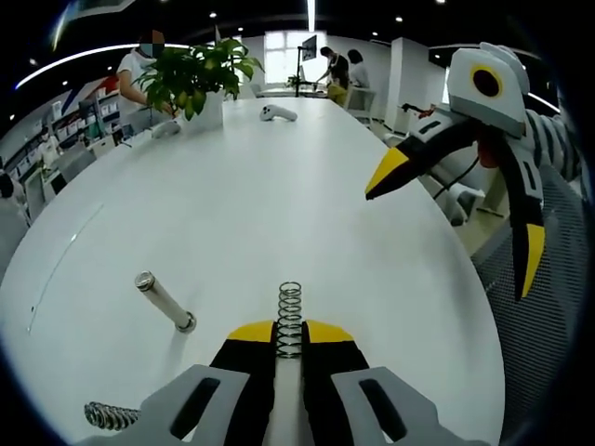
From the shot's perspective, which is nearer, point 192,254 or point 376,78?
point 192,254

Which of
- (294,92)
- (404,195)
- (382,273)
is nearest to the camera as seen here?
(382,273)

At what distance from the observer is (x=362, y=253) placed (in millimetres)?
169

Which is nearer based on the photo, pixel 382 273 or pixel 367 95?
pixel 382 273

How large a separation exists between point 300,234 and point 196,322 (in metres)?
0.12

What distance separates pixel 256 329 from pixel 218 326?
0.04 metres

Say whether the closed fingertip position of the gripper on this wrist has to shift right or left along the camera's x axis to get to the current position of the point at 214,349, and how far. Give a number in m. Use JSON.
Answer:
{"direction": "left", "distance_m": 0.055}

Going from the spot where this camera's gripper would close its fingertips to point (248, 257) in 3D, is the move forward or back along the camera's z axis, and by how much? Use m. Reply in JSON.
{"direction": "forward", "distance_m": 0.048}

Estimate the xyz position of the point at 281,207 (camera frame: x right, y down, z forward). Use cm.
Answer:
(-1.3, -2.6, 21.6)

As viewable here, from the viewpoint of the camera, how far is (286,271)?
0.505ft

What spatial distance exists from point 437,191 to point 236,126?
0.99 m

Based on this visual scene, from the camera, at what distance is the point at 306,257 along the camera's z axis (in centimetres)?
16.5

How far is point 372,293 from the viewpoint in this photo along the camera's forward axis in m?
0.14

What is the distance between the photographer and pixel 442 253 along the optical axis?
0.17m

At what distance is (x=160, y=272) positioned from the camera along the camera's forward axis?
145 mm

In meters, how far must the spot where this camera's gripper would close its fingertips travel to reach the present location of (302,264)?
0.05

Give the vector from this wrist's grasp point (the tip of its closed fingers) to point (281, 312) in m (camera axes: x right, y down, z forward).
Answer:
(-0.012, -0.002, 0.012)

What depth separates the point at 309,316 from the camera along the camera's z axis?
126mm

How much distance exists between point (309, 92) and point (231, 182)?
118.93 inches

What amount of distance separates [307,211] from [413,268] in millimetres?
124

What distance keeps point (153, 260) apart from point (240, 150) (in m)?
0.28

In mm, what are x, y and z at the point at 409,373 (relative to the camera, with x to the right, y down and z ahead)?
(78, 96, 88)

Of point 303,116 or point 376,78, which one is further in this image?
point 376,78

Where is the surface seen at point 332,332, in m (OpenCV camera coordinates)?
(0.021, 0.054, 0.094)

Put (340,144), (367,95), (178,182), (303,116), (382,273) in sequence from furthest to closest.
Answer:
(367,95)
(303,116)
(340,144)
(178,182)
(382,273)

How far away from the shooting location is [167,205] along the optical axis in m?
0.22

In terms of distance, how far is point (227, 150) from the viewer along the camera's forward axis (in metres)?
0.36
